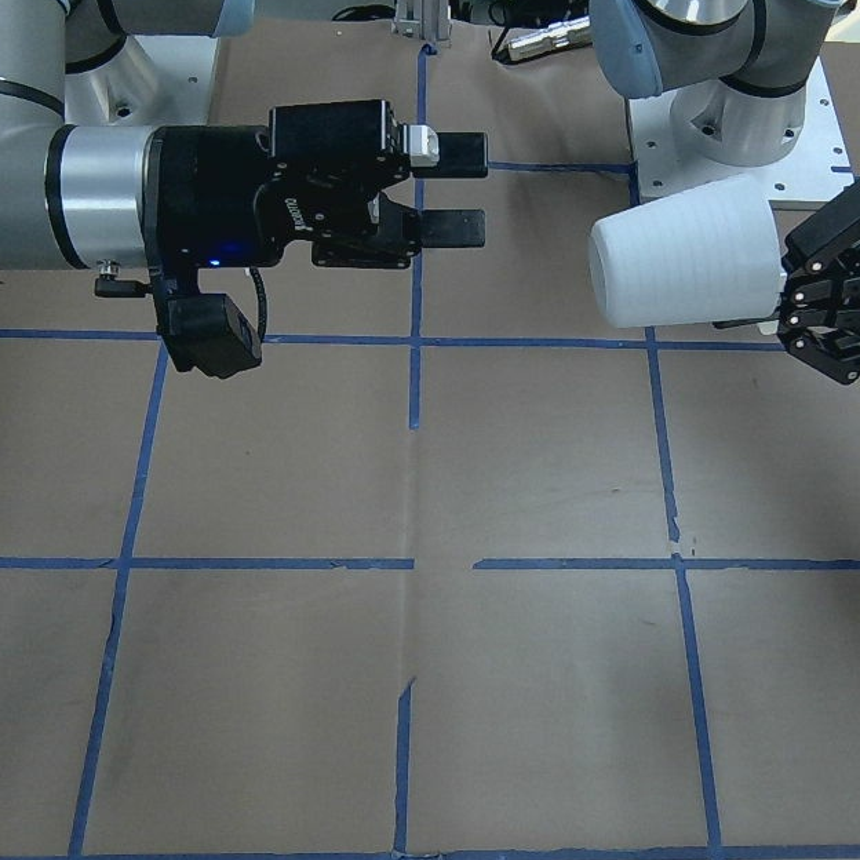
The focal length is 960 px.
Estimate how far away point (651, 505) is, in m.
0.89
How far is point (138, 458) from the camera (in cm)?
89.6
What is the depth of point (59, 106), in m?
0.53
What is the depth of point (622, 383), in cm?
95.3
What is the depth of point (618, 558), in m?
0.86
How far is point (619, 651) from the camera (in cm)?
82.4
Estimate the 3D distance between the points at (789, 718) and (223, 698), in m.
0.47
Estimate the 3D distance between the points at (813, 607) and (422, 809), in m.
0.38
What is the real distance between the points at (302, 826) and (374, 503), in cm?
27.7
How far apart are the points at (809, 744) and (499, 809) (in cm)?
26.2
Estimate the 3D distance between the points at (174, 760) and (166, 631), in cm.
10.6
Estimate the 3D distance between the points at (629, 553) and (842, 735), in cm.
23.0
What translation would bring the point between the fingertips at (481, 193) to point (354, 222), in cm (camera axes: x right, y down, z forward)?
-7.0, 1.5, 0.6
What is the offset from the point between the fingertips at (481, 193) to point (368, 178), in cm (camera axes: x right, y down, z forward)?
-5.6, 0.4, -4.9
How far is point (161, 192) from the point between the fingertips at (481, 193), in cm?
16.6
